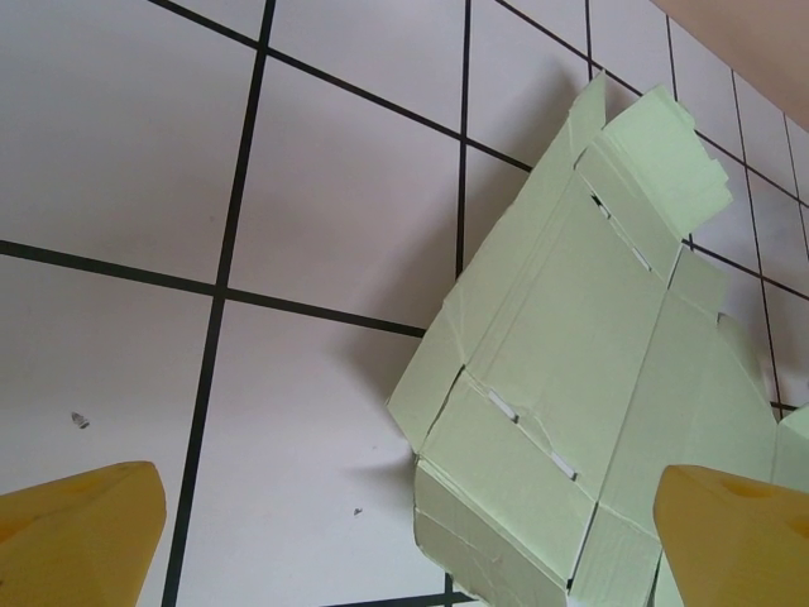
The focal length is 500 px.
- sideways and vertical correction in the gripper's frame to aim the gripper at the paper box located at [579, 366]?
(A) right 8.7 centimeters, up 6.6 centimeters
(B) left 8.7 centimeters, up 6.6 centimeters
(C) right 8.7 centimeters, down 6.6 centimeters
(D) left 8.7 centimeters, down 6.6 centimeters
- C
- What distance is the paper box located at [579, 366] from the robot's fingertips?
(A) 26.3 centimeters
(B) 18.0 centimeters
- B
